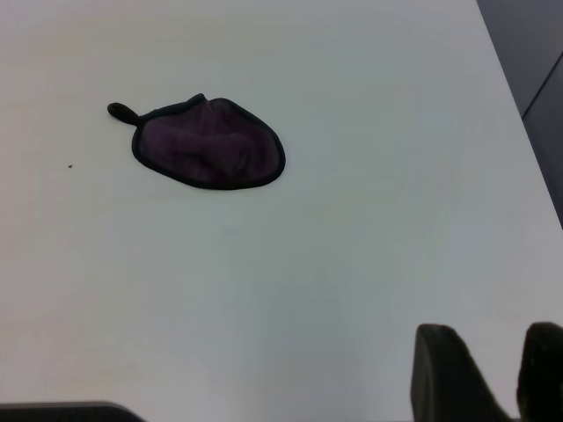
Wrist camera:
How far would I have to move to get from the spot at <376, 393> to the spot at <375, 69> in a straight line? Measure in cm. Answer in a sentence. -> As the crow flies, the spot at <376, 393> to the spot at <375, 69> is 40.0 cm.
Let me know the depth of the spot at <376, 393>. Measure in cm. Answer in a sentence. -> The depth of the spot at <376, 393> is 46.2 cm.
What's the depth to the spot at <382, 123>? Measure in cm. Answer in a sentence. -> From where the picture was taken, the spot at <382, 123> is about 62.7 cm away.
Quick one: depth of the spot at <206, 83>? Measure in cm. Answer in a sentence. -> Relative to the camera, the spot at <206, 83> sits at a depth of 64.1 cm.
What distance is the spot at <210, 78> from the camera at? Measure in cm. Answer in a sentence. -> The photo places the spot at <210, 78> at a depth of 64.6 cm.
Please report the distance between the lens and the spot at <375, 69>. Measure in cm. Answer in a sentence. -> In camera coordinates, the spot at <375, 69> has a depth of 67.4 cm.
